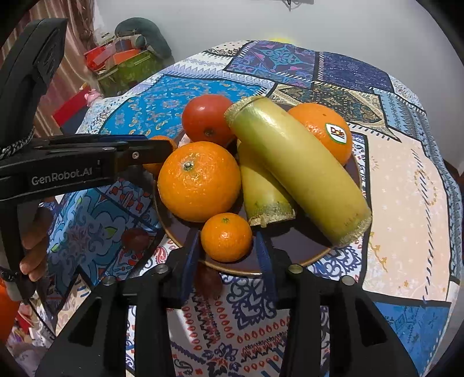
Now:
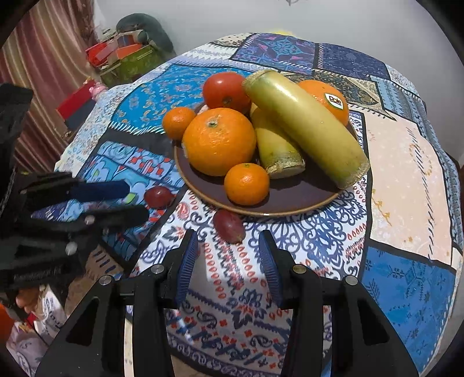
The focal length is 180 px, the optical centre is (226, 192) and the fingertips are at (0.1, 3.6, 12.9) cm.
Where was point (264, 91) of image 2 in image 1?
[250, 127]
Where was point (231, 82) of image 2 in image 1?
[215, 109]
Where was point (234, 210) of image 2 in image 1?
[211, 265]
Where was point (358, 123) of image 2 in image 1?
[361, 148]
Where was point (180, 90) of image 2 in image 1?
[167, 107]
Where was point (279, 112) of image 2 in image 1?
[267, 155]
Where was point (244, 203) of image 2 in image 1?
[222, 260]
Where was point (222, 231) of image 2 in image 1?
[200, 284]
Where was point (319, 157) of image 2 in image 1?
[312, 211]
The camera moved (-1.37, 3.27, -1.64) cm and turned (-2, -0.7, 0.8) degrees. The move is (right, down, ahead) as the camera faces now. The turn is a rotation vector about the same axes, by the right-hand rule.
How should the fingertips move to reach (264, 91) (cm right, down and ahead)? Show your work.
In image 1: (250, 127)
Lens distortion: too large to triangulate
Depth by eye ≈ 11.6 cm
Right of the camera ≈ 2.8 cm
Down from the camera ≈ -7.4 cm
Offset = (right, down, depth) − fingertips = (2.8, -7.4, 11.6) − (0.1, 3.6, 12.9) = (2.7, -11.0, -1.3) cm
Between the fingers? no
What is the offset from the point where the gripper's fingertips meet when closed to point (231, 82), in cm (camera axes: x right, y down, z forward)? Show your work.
In image 1: (215, 109)
Lens distortion: too large to triangulate
Depth by eye ≈ 14.4 cm
Right of the camera ≈ 0.5 cm
Down from the camera ≈ -10.1 cm
Offset = (right, down, depth) − fingertips = (0.5, -10.1, 14.4) − (0.1, 3.6, 12.9) = (0.4, -13.7, 1.5) cm
Between the fingers? no
